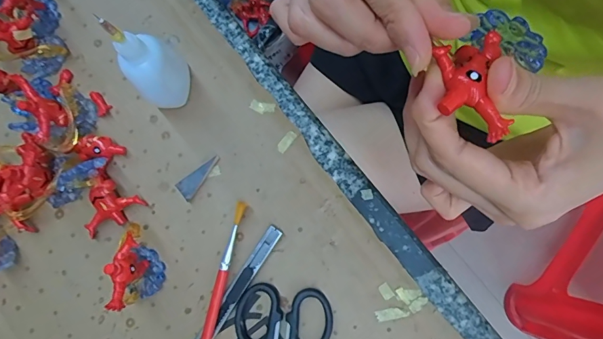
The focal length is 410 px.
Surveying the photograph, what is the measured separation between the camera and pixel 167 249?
0.320m

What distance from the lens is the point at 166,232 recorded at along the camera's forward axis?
0.322 metres

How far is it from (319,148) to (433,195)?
12.6 centimetres

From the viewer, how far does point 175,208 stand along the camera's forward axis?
12.73 inches

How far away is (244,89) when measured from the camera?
33.4cm

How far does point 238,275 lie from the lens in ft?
0.998

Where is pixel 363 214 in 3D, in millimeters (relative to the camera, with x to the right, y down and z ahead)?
(49, 35, 315)

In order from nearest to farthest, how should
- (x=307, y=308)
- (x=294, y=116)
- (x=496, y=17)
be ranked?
(x=496, y=17) → (x=307, y=308) → (x=294, y=116)

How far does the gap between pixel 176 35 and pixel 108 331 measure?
0.773ft

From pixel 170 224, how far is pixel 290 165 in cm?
10.2

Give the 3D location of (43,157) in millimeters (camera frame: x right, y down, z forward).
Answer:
(-195, -9, 329)

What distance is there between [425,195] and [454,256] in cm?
105.0

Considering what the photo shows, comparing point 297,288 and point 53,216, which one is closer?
point 297,288

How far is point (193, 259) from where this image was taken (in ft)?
1.038

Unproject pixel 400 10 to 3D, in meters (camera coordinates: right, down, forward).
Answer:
(0.038, -0.060, 0.150)

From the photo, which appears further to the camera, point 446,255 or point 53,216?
point 446,255

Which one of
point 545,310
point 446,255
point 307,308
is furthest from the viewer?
point 446,255

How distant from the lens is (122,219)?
0.322m

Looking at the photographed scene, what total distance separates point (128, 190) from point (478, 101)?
26.9 centimetres

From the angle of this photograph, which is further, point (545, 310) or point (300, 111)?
point (545, 310)

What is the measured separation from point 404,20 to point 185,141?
8.84 inches

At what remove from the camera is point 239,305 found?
299 millimetres

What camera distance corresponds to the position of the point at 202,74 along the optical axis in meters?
0.338
